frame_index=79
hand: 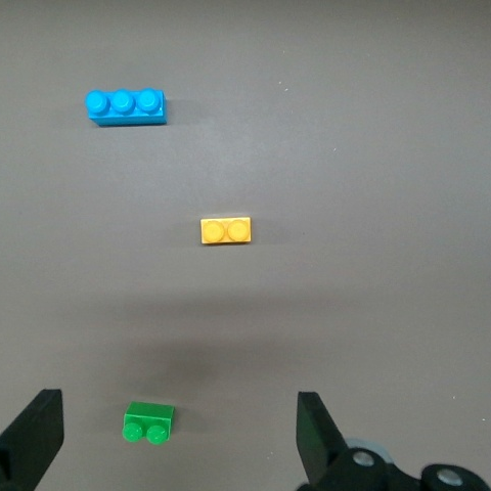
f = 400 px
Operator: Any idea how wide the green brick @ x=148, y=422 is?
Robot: Close to 6.4 cm.
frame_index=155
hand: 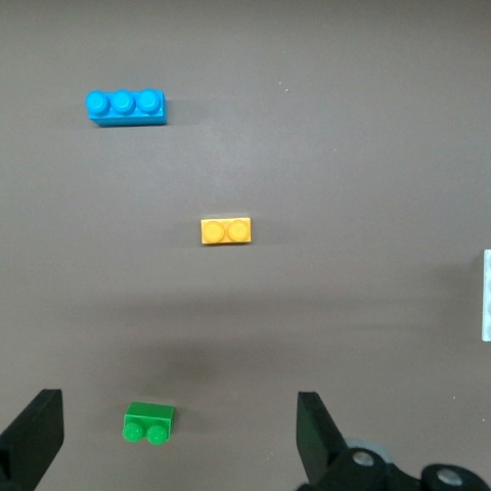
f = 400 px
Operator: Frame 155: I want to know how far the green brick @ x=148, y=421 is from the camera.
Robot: 52.6 cm from the camera.
